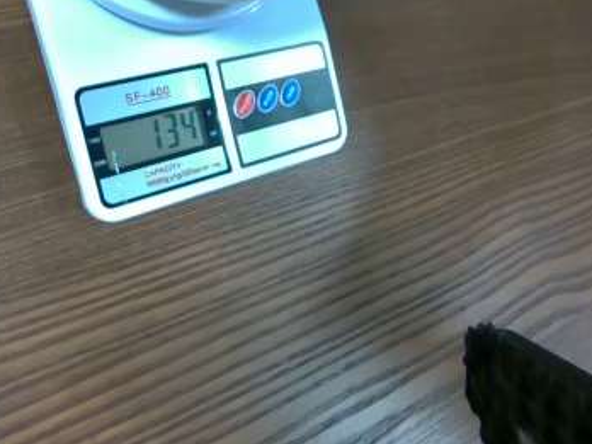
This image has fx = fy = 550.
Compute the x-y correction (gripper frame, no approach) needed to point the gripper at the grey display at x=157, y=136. left 0.031 m, then down 0.034 m
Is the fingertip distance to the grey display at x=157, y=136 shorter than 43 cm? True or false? true
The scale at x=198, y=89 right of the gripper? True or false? false
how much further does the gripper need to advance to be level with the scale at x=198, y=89 0.186 m
